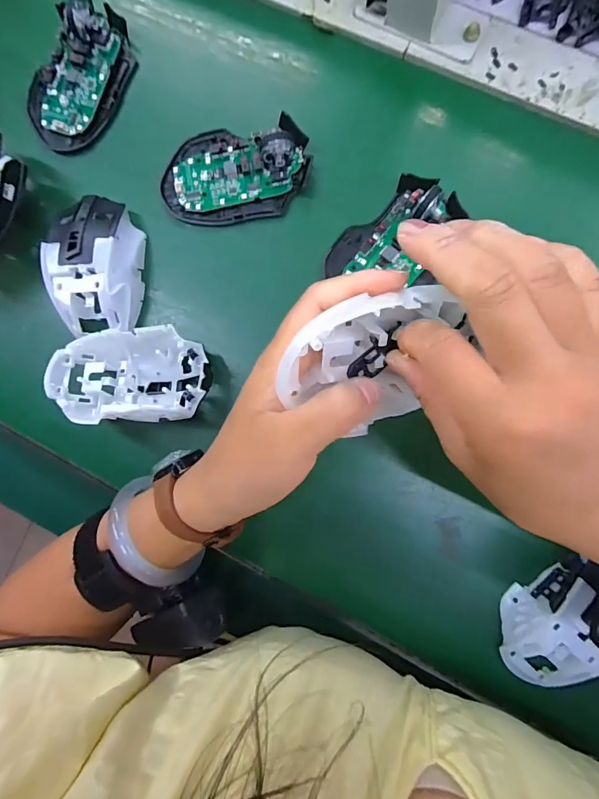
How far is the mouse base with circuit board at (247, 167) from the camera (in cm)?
30.5
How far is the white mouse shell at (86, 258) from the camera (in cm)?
30.7
